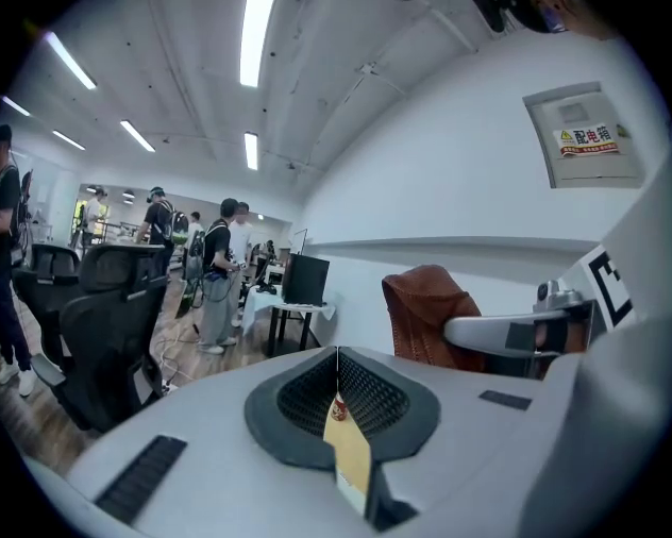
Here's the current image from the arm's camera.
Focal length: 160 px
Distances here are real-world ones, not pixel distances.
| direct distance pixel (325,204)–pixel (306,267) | 1.61 metres |
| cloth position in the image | (426,310) |
